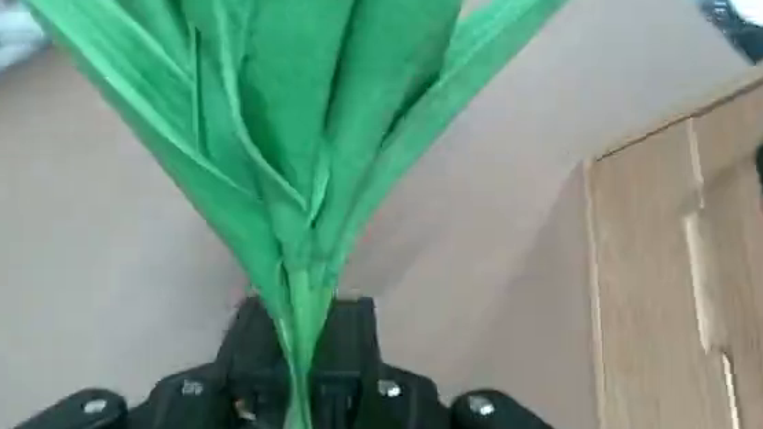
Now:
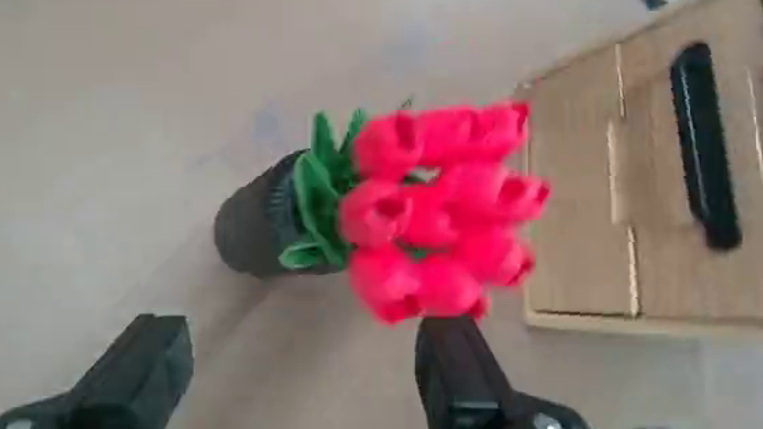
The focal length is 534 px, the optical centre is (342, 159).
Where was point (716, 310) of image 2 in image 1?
out of view
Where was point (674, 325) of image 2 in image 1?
out of view
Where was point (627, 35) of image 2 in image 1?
[702, 107]
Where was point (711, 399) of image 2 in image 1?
out of view
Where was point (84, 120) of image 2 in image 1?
[87, 243]
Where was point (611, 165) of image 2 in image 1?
[693, 270]
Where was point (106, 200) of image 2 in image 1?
[106, 328]
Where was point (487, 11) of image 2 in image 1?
[535, 83]
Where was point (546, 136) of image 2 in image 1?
[613, 227]
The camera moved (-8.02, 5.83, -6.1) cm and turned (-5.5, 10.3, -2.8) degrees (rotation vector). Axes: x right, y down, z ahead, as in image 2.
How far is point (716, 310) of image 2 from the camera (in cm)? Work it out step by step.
In image 1: out of view, so can't triangulate
Estimated depth ≈ 46.3 cm
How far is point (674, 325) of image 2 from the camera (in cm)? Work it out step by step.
In image 1: out of view, so can't triangulate
Estimated depth ≈ 49.1 cm
